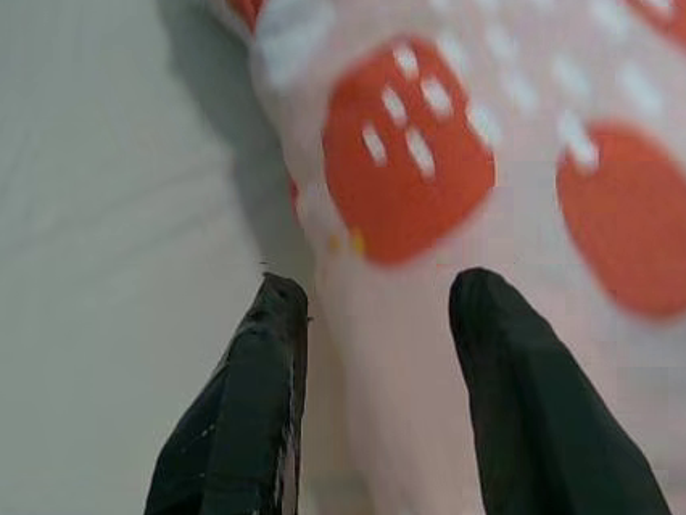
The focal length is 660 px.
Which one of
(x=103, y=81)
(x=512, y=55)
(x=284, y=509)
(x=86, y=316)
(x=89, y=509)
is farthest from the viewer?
(x=103, y=81)

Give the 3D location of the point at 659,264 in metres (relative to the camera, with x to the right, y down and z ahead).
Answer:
(0.088, 0.002, 0.185)

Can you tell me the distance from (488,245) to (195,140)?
32.5 cm

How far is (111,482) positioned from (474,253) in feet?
0.83

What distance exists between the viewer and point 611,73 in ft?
0.67

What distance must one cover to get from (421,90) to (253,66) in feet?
0.45

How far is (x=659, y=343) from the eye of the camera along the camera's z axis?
0.18 m

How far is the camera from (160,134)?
0.48m

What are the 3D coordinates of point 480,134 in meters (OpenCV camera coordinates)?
(0.044, -0.039, 0.209)

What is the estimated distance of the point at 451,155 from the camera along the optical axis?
21.2 centimetres

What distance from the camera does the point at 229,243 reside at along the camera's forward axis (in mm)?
414

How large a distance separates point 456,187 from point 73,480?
0.28 m

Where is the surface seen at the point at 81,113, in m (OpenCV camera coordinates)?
(-0.214, -0.118, 0.520)

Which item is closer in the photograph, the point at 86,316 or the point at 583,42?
the point at 583,42

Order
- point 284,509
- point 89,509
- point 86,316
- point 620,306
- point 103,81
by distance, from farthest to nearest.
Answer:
point 103,81 → point 86,316 → point 89,509 → point 620,306 → point 284,509

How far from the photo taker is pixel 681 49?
0.20m

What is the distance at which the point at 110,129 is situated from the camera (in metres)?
0.50

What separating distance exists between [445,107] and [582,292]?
76 millimetres

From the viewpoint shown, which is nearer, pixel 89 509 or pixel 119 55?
pixel 89 509

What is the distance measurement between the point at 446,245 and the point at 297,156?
0.12 metres

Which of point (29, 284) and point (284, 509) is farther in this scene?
point (29, 284)

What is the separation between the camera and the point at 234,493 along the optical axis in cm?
6.3

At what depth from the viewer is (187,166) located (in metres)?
0.46
